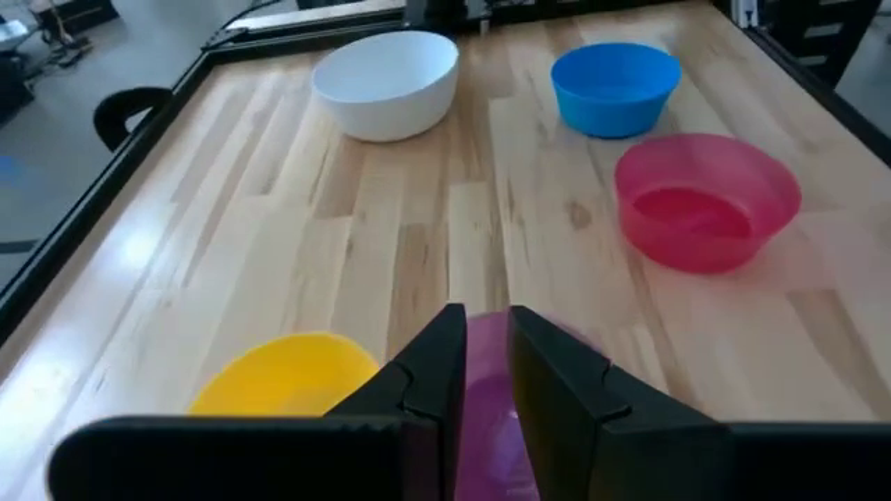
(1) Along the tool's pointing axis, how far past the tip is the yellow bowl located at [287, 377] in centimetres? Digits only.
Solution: 14.0
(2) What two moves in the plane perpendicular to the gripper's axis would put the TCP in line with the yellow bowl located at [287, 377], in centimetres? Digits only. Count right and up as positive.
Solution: [-11.1, -11.2]
